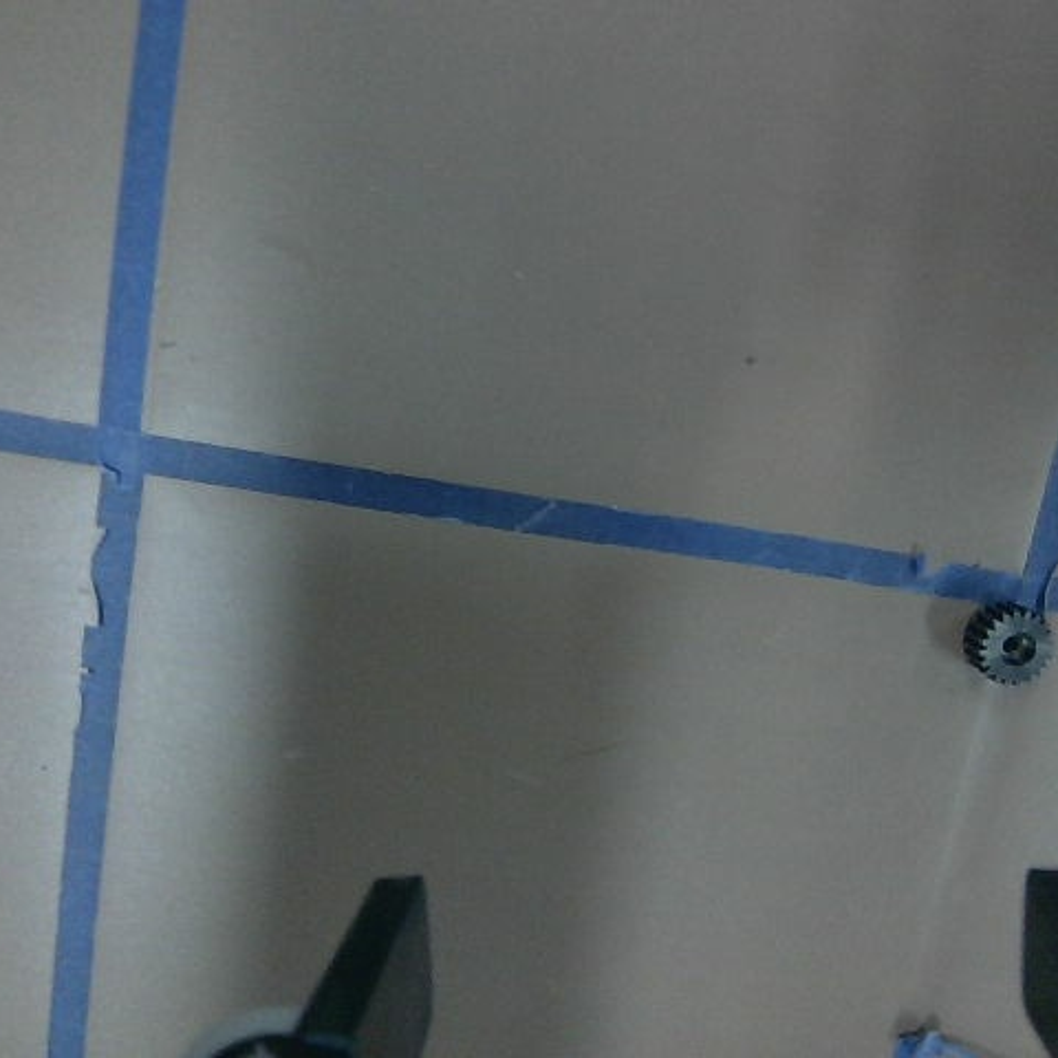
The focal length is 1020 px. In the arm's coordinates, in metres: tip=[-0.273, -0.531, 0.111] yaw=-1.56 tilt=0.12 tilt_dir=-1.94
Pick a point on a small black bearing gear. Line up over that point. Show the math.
Small black bearing gear: at (1003, 638)
Going straight down, the gripper lands at: (640, 676)
Gap right in the image ≈ 0.099 m
Gap up in the image ≈ 0.009 m
Image right, in the arm's axes = (cos(yaw), sin(yaw)) = (cos(-1.56), sin(-1.56)) = (0.011, -1.000)
Image up, in the arm's axes = (-sin(yaw), cos(yaw)) = (1.000, 0.011)
Move = gap right × image right + gap up × image up = 0.099 × (0.011, -1.000) + 0.009 × (1.000, 0.011) = (0.010, -0.099) m
Goal = tip + move = (-0.273, -0.531) + (0.010, -0.099) = (-0.263, -0.630) m
Length of the move = √(0.010² + (-0.099)²) = 0.100 m
Lined up already (within 0.02 m)? 0.100 ≥ 0.02, so no
